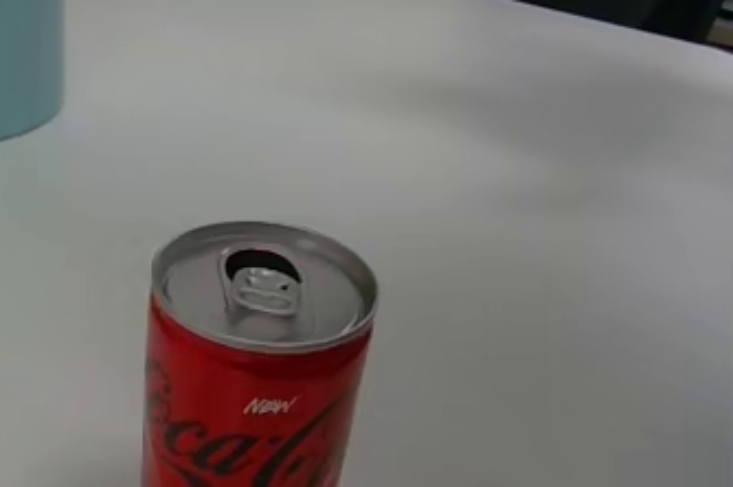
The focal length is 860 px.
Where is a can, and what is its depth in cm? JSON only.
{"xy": [253, 367], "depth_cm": 18.0}
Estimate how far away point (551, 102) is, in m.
0.620
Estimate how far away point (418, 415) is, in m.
0.320
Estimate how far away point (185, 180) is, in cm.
46.2
